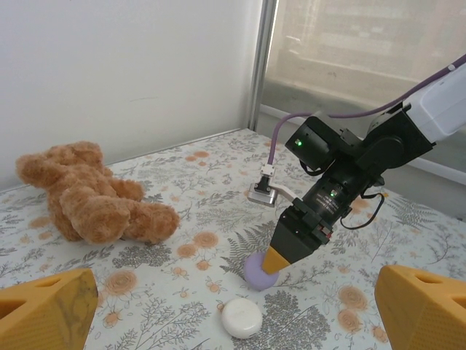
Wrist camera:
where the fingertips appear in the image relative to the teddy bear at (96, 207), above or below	Below.
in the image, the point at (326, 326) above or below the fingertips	Below.
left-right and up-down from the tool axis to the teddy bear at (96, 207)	0.17 m to the left / 0.12 m down.
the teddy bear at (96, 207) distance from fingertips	0.31 m.
